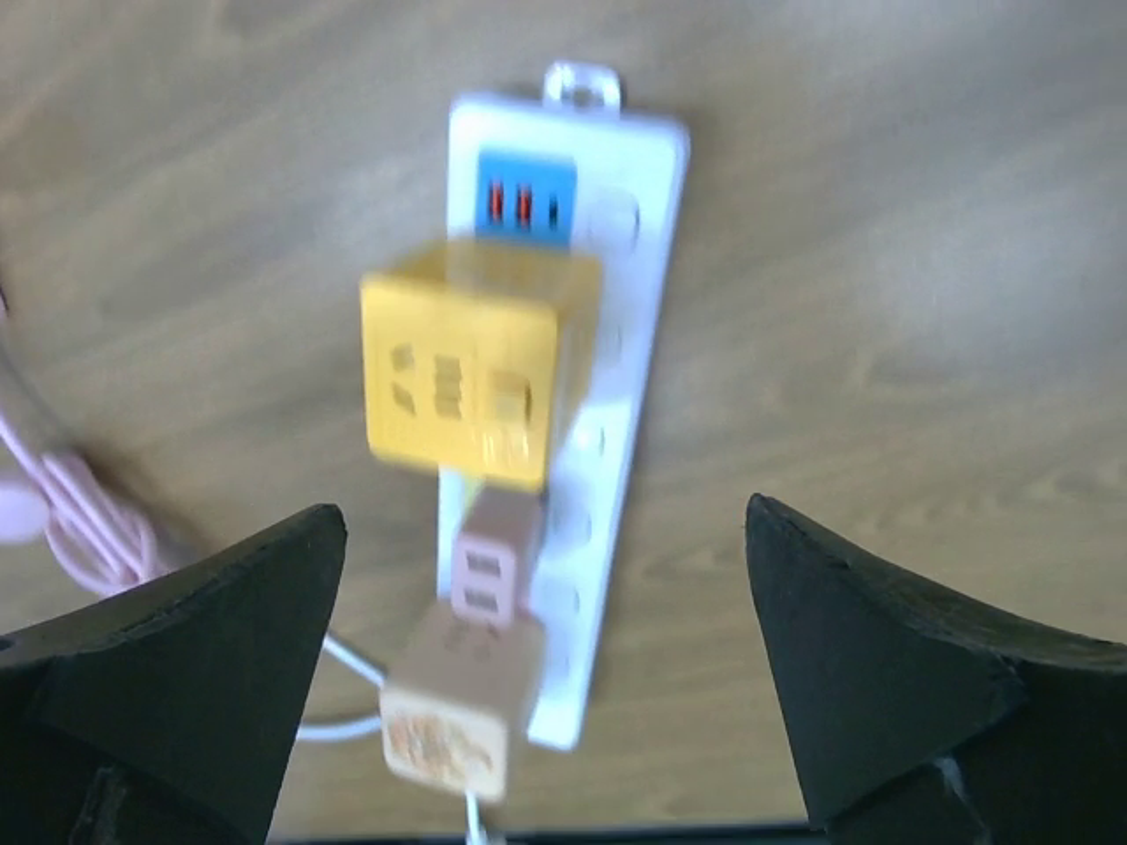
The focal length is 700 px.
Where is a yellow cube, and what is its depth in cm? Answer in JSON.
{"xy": [479, 326], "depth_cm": 18.9}
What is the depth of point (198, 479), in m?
0.36
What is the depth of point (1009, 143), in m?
0.22
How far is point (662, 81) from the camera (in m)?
0.23
